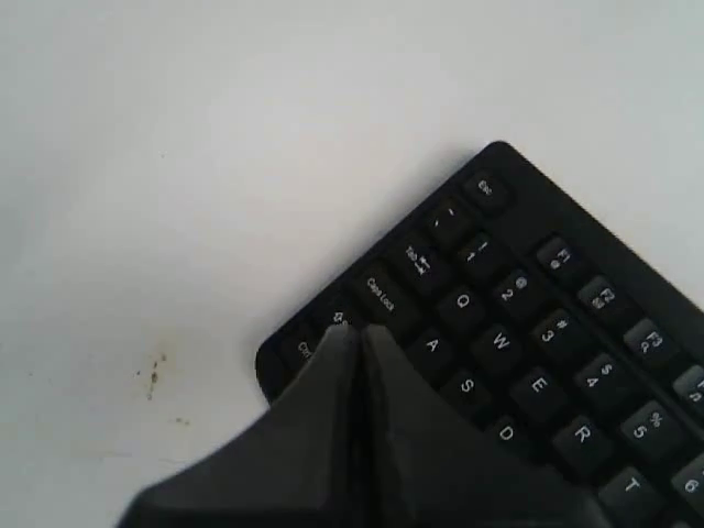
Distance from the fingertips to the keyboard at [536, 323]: 3.6 inches.
